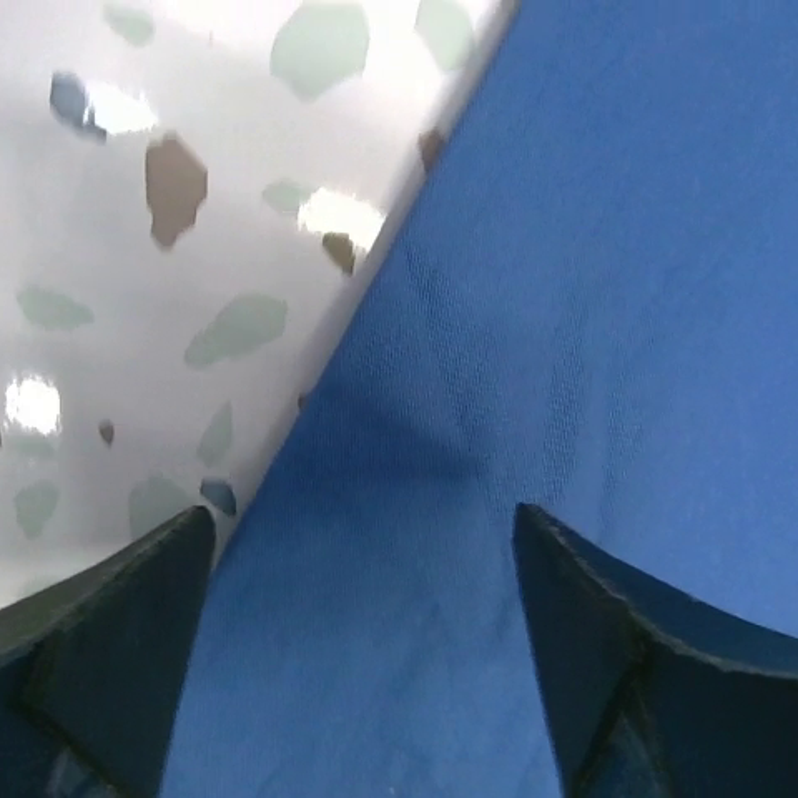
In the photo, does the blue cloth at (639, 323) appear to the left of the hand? no
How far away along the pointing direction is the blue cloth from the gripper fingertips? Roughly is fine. 5 centimeters
